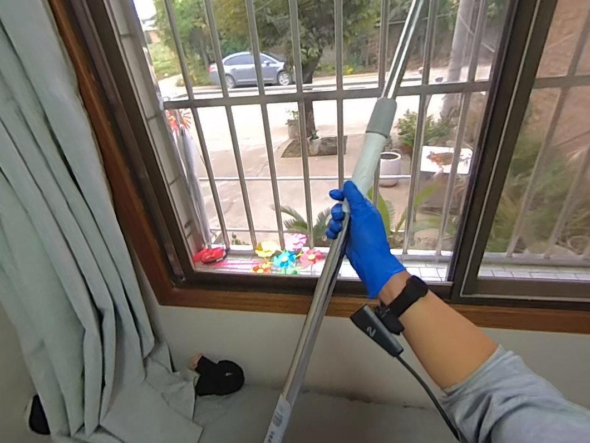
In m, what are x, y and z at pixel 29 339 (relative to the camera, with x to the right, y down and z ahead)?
(-0.719, 0.319, 0.853)

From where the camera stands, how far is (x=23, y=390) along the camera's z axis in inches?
45.64

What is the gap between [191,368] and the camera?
131.7cm

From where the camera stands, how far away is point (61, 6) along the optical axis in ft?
2.38

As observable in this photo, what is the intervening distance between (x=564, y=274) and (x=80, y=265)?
154.8 cm

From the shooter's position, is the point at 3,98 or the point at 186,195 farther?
the point at 186,195

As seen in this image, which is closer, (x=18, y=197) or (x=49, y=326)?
(x=18, y=197)

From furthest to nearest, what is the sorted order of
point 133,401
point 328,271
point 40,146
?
1. point 133,401
2. point 40,146
3. point 328,271

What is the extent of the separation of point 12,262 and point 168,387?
76.9 cm

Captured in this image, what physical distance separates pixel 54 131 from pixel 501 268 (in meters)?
1.42

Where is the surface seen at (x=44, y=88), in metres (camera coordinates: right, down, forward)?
(-0.557, -0.296, 0.699)

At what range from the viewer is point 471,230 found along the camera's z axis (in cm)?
89.1

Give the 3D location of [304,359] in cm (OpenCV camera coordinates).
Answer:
(1.4, 20.9, 47.8)

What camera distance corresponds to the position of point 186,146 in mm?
1202

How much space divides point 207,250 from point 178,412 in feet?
2.08

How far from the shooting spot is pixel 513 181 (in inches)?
92.48

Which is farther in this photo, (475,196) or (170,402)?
(170,402)

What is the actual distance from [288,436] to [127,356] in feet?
2.16

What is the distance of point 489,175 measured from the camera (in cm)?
79.2

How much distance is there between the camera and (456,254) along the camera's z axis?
959mm

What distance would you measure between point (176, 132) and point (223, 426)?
3.743ft

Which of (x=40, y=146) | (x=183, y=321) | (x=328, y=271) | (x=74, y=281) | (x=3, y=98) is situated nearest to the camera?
(x=328, y=271)

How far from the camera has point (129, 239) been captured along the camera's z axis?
3.474 feet
